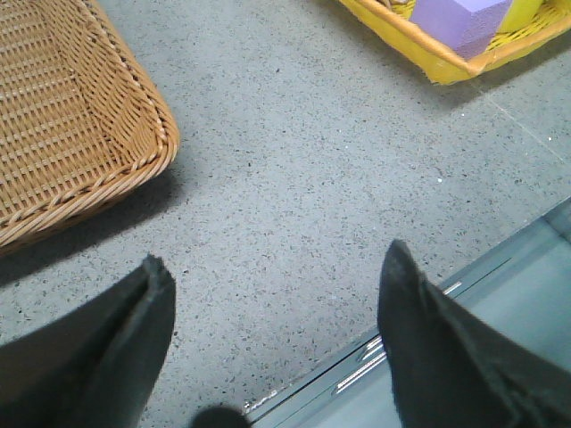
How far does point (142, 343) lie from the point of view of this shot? ~0.090 meters
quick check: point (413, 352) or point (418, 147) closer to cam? point (413, 352)
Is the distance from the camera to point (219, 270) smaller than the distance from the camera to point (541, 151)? yes
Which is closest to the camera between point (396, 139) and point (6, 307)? point (6, 307)
